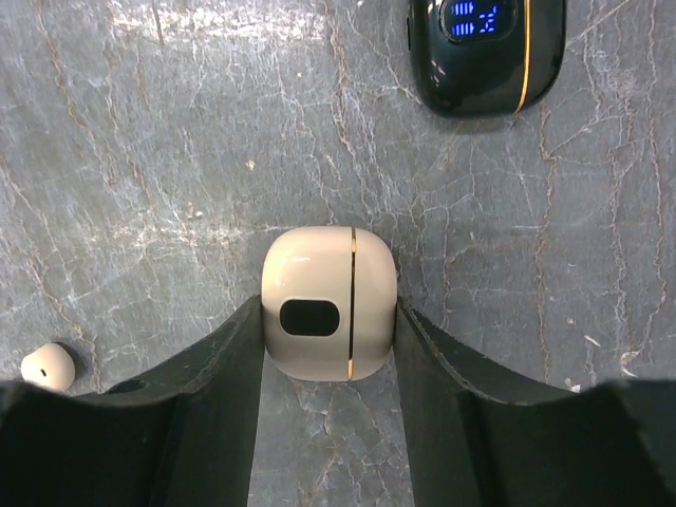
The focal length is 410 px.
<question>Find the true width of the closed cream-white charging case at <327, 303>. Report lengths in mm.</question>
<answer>roughly 42 mm</answer>
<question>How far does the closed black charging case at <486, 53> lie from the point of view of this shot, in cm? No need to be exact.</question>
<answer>roughly 12 cm</answer>
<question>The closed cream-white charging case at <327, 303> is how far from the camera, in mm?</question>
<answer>roughly 128 mm</answer>
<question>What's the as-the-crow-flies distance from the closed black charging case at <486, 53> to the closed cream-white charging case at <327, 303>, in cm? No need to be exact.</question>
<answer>roughly 9 cm</answer>
